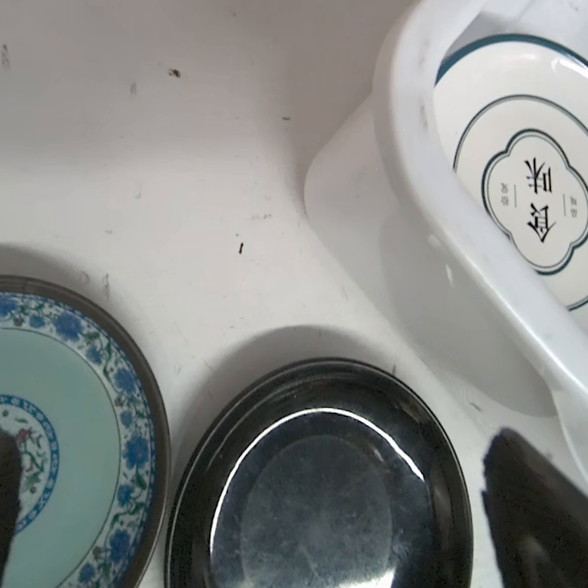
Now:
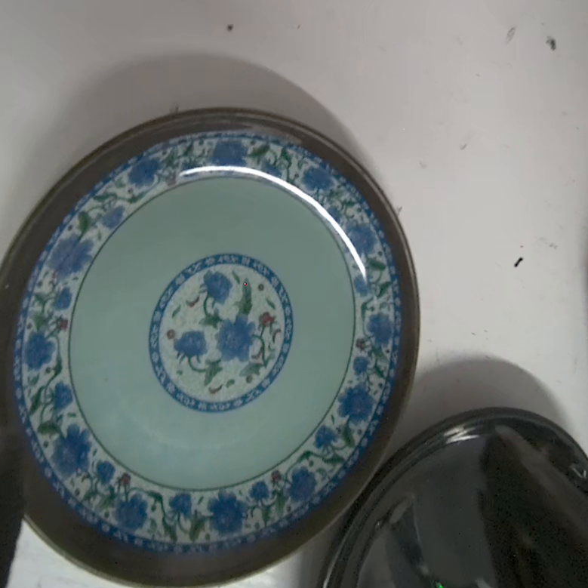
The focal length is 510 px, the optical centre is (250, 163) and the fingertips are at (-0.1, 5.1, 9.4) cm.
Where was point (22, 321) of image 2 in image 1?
out of view
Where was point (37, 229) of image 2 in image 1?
out of view
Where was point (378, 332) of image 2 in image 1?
[125, 385]
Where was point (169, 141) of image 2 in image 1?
out of view
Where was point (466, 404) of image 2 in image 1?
[243, 386]
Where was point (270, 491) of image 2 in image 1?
[96, 567]
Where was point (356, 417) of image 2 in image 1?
[141, 461]
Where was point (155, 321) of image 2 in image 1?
out of view
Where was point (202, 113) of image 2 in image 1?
out of view
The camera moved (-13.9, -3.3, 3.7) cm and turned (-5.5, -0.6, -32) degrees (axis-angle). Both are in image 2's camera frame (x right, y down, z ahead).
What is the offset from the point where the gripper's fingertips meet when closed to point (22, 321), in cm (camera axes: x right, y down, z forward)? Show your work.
In image 1: out of view, so can't triangulate
Depth by eye ≈ 15.7 cm
Right of the camera ≈ -7.0 cm
Down from the camera ≈ 4.6 cm
Offset = (right, down, depth) - fingertips = (-7.0, 4.6, 15.7) - (-0.1, 5.1, 9.4) = (-6.9, -0.5, 6.3) cm
Would the fingertips close on that exact spot? no
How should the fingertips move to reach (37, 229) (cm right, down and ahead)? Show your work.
In image 1: out of view, so can't triangulate
Depth by eye ≈ 15.2 cm
Right of the camera ≈ -6.4 cm
Down from the camera ≈ 1.8 cm
Offset = (right, down, depth) - fingertips = (-6.4, 1.8, 15.2) - (-0.1, 5.1, 9.4) = (-6.3, -3.3, 5.8) cm
Would the fingertips close on that exact spot? no
